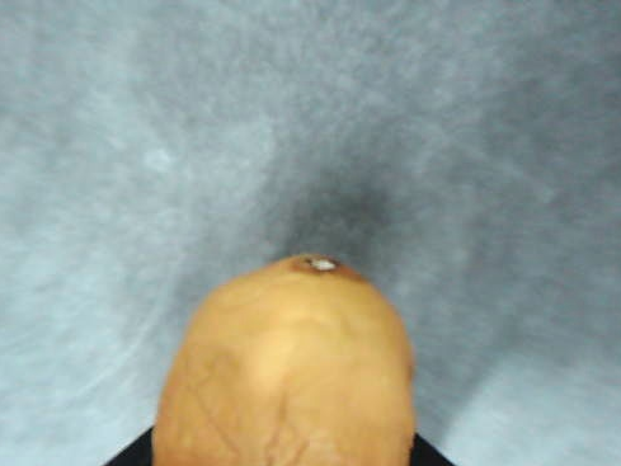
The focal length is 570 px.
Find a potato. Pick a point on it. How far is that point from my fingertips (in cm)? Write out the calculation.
Where the fingertips would meet: pixel (273, 440), depth ≈ 12.3 cm
Potato: pixel (278, 433), depth ≈ 8.2 cm
Forward = object depth - fingertip depth = 8.2 - 12.3 = -4.1 cm
Right of the fingertips ≈ 0.0 cm
Down from the fingertips ≈ -1.1 cm
Total distance = √(forward² + right² + down²) = √((-4.1)² + 0.0² + (-1.1)²) = 4.2 cm
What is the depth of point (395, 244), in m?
0.137
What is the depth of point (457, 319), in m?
0.141
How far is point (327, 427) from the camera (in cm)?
8.3
